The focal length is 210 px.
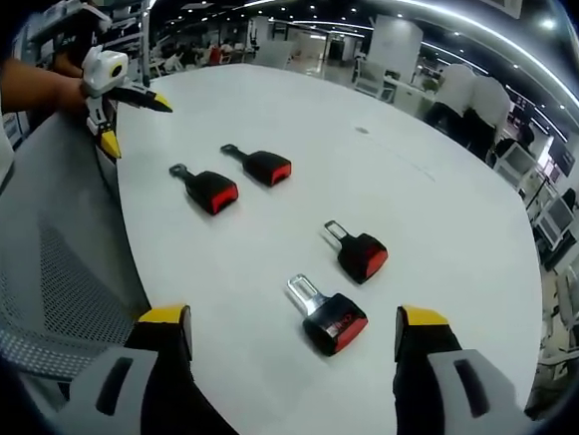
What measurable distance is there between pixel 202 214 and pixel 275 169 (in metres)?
0.13

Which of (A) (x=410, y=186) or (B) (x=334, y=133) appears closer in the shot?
(A) (x=410, y=186)

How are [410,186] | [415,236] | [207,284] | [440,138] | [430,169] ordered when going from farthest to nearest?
[440,138]
[430,169]
[410,186]
[415,236]
[207,284]

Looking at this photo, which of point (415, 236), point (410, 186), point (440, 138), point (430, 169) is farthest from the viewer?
point (440, 138)

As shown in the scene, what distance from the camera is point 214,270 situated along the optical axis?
23.0cm

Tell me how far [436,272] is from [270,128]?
507 mm

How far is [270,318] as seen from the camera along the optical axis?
7.92 inches

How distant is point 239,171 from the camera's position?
375mm

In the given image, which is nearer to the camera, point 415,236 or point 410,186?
point 415,236

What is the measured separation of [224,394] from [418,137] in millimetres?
1015

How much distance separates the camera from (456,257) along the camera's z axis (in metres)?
0.30

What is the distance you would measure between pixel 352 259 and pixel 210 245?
0.18 meters

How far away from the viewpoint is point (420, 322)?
0.230 feet

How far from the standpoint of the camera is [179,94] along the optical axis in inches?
29.93

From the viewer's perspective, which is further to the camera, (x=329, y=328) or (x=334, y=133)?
(x=334, y=133)

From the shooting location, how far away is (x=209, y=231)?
26.9 centimetres

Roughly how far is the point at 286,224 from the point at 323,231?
5.3cm

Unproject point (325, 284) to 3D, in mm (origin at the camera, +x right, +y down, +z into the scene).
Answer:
(43, 79, 239)

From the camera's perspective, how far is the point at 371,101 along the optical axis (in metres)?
0.99

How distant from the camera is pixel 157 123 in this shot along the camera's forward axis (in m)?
0.51

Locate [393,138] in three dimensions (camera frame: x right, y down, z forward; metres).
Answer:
(0.376, -0.288, 0.665)

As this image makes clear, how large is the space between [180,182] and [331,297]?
11.96 inches

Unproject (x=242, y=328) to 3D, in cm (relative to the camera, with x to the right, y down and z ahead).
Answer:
(-4.7, 11.2, 18.9)
